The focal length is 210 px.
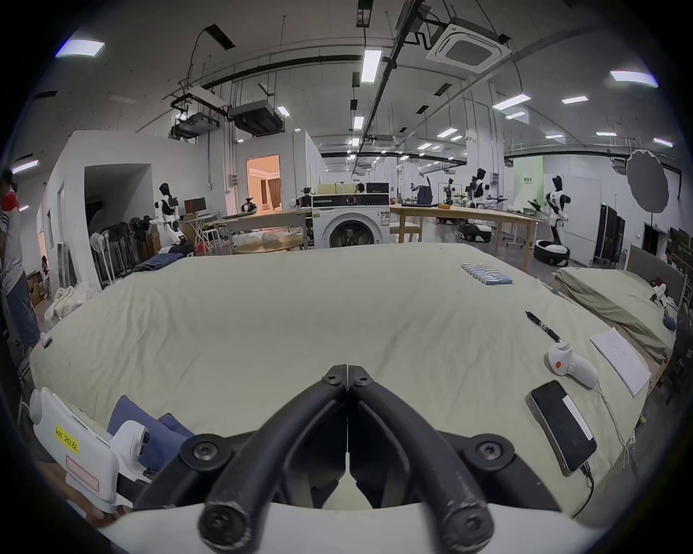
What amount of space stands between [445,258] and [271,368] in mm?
802

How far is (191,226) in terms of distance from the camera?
12.459 feet

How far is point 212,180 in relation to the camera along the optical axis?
16.221 ft

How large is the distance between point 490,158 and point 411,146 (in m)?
3.613

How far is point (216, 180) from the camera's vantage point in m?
4.966

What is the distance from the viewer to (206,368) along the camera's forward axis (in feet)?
0.983

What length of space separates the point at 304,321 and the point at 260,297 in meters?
0.194

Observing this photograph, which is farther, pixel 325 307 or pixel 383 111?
pixel 383 111

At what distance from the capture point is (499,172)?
15.674 feet

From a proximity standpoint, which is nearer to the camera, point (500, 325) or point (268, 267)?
point (500, 325)

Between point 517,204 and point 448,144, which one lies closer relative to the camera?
point 517,204

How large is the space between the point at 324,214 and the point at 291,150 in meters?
5.514

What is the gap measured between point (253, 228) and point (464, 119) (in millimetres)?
8073

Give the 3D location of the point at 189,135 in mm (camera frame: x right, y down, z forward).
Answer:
(-4612, -4182, 3879)

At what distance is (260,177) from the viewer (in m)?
6.014

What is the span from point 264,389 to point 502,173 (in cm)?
766.0

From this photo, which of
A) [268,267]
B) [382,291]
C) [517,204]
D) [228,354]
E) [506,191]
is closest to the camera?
[228,354]

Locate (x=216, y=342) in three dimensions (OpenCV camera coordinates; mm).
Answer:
(-278, 139, 369)

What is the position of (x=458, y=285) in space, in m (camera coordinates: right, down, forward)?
(0.345, 0.027, 0.572)

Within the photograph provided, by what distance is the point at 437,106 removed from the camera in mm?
6286

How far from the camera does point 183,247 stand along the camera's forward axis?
3.011 metres

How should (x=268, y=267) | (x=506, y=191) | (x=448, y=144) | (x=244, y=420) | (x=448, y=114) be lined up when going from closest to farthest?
(x=244, y=420) < (x=268, y=267) < (x=506, y=191) < (x=448, y=114) < (x=448, y=144)

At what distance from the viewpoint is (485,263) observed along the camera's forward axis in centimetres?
74.3
